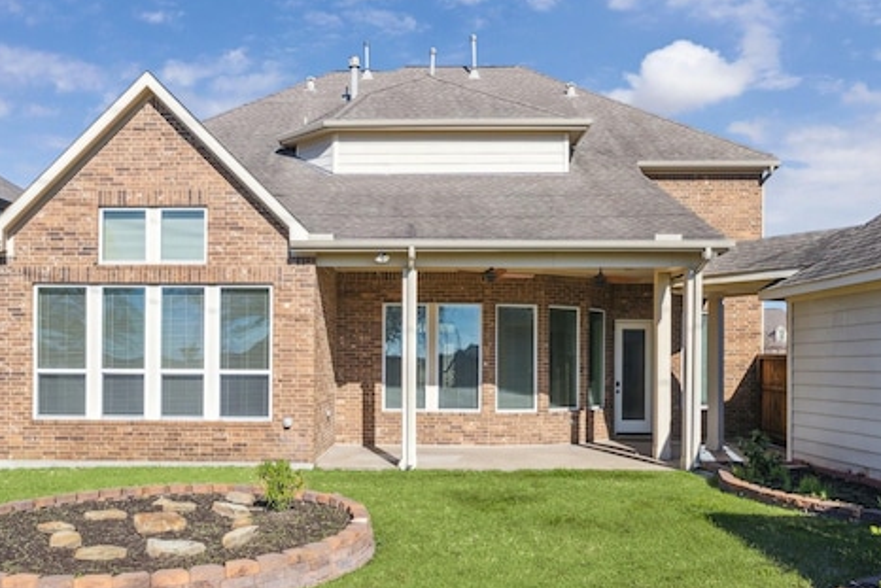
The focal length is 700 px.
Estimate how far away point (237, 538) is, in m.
5.664
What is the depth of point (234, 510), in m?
6.684
